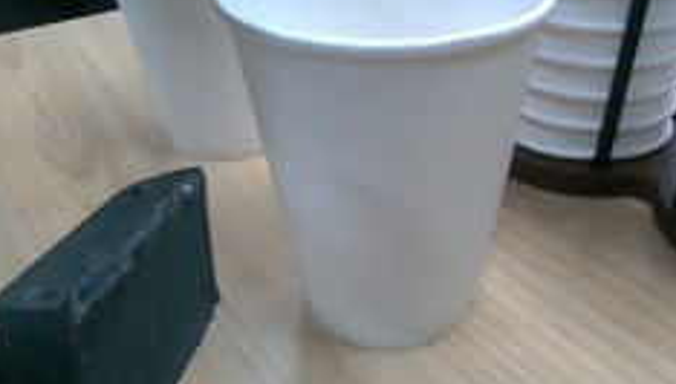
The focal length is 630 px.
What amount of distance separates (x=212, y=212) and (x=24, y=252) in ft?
0.231

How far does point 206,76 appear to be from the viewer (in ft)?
0.906

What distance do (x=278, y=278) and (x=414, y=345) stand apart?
59 millimetres

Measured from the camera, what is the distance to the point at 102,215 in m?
0.082

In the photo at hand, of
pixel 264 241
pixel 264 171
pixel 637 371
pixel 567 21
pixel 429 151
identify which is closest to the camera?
pixel 429 151

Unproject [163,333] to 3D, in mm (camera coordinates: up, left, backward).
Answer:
(-17, 21, -82)

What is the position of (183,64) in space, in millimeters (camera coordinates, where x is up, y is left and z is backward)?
(54, 64, -273)

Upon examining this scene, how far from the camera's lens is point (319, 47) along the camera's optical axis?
0.430 feet

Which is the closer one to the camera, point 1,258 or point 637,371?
point 637,371

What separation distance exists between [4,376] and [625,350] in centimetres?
18.2

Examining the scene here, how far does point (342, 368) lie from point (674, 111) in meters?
0.181

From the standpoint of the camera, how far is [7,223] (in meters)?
0.275

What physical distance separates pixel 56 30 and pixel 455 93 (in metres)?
0.395

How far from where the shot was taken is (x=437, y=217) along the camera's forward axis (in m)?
0.165

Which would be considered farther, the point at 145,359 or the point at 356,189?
the point at 356,189

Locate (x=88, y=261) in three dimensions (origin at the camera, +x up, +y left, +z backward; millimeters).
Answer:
(-7, 26, -72)

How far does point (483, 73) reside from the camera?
5.36 inches

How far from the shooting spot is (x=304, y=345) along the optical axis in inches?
8.22

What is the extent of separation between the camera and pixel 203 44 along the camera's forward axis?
266 millimetres

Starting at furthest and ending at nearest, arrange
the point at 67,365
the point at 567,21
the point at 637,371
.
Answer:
1. the point at 567,21
2. the point at 637,371
3. the point at 67,365

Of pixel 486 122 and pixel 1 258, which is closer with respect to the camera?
pixel 486 122

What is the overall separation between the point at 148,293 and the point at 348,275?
0.359ft

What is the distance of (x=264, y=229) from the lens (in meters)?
0.258
